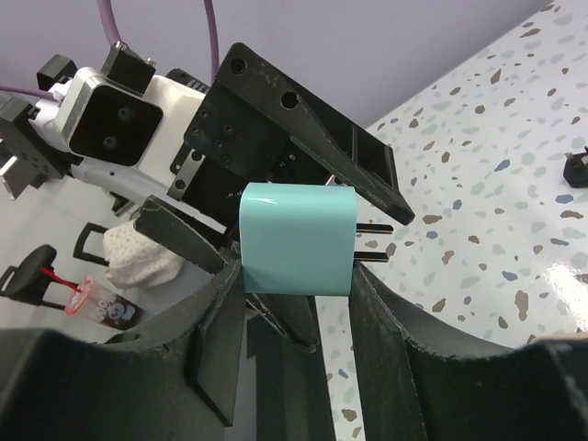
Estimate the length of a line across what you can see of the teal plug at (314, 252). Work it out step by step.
Real span: about 4.1 cm
Edge pixels: (313, 294), (317, 185)
Apparent span = sqrt((317 - 313)^2 + (294 - 185)^2) = 109 px
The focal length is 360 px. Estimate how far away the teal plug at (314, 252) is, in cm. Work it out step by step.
Distance = focal length * real span / apparent span = 360 * 4.1 / 109 = 13.5 cm
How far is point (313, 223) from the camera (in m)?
0.126
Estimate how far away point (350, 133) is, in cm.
19.3
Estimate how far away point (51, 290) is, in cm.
214.6
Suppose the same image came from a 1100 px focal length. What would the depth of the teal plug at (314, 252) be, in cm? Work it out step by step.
Distance = focal length * real span / apparent span = 1100 * 4.1 / 109 = 41.4 cm
